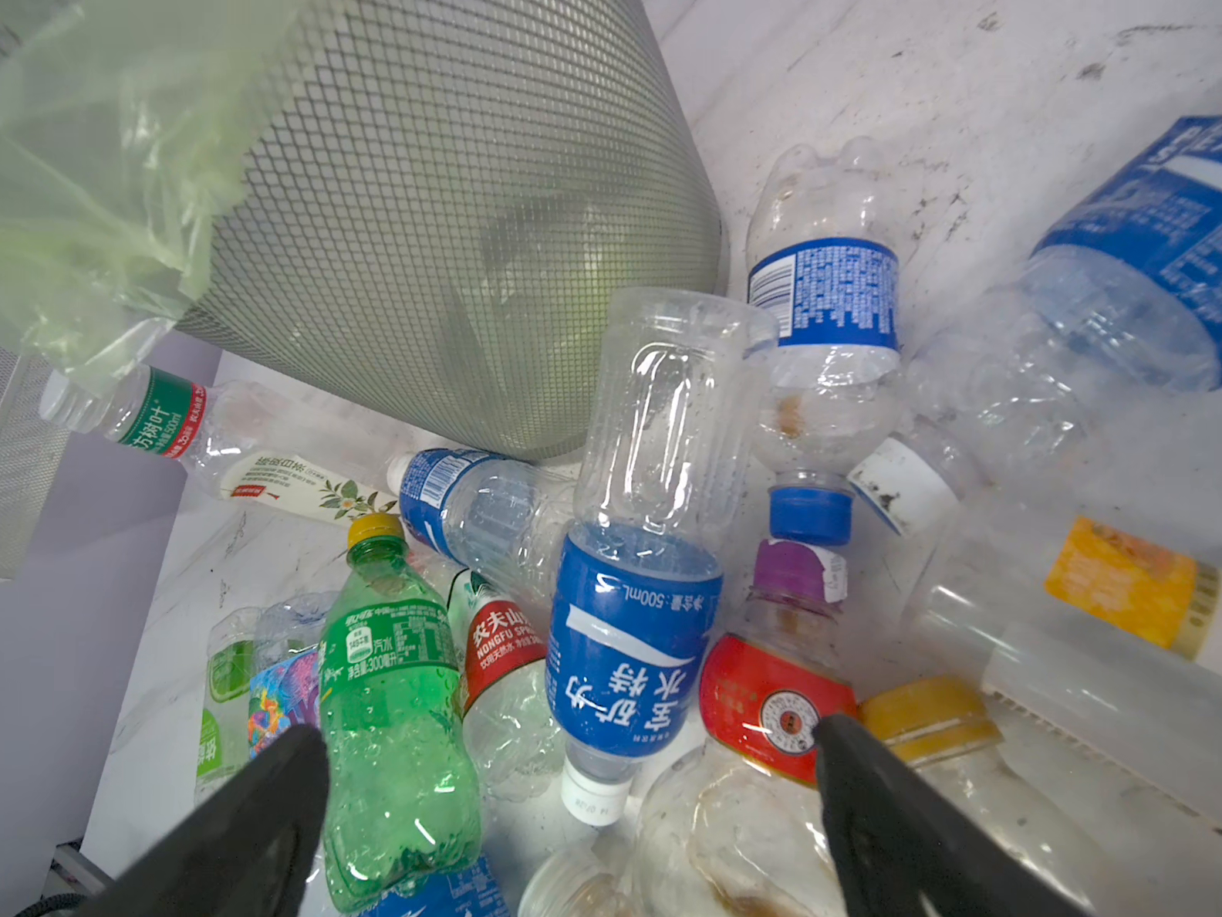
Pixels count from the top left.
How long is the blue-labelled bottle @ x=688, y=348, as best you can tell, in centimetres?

21.0 cm

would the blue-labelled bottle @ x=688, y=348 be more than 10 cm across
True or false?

False

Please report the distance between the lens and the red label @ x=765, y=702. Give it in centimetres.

17.4 cm

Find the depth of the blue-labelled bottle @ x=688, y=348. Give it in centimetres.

18.8 cm

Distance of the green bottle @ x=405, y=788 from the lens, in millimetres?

212 mm

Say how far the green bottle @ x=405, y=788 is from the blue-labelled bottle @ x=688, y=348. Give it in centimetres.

19.8 cm

